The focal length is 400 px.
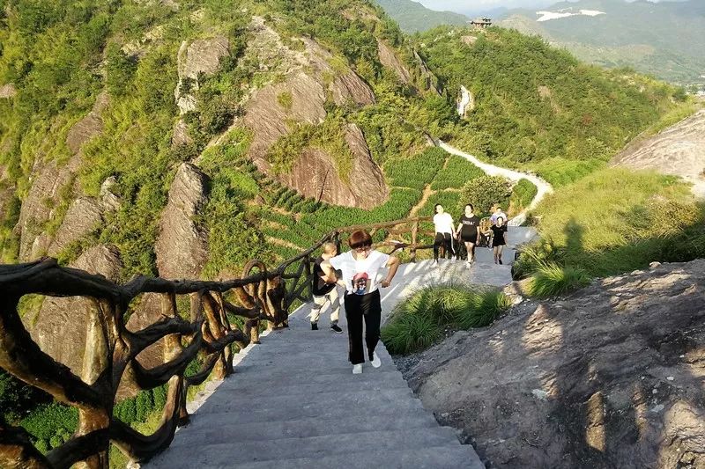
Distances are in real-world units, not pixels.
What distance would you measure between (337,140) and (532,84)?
158ft

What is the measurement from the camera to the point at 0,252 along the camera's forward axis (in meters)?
29.8

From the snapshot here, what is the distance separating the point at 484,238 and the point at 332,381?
1094cm

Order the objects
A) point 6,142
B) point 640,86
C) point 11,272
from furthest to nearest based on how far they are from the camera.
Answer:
point 640,86 > point 6,142 > point 11,272

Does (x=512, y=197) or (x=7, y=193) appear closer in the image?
(x=512, y=197)

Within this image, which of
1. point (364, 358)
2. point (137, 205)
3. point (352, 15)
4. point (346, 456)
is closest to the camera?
point (346, 456)

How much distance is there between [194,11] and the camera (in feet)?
125

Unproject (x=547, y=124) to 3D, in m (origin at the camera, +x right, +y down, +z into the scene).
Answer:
(28.06, -15.83, 57.06)

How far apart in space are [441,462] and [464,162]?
28.7m

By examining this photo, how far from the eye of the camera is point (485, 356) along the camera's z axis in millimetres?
3572

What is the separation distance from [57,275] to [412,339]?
4288 mm

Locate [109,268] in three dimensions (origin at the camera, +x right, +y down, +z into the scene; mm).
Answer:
(-12738, 1803, 20828)

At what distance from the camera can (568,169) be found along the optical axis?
1010 inches

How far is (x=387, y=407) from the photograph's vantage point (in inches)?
117

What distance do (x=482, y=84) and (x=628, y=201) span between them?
185 feet

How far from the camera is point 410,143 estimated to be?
96.6 ft

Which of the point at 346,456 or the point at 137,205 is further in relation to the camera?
the point at 137,205

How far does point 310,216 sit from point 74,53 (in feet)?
96.1

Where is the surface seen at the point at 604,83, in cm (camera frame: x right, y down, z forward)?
(3945, -2368, 6203)

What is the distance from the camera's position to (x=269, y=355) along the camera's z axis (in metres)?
4.51

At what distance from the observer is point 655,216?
24.8 feet

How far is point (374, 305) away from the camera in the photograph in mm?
3863

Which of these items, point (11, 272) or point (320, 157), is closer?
point (11, 272)
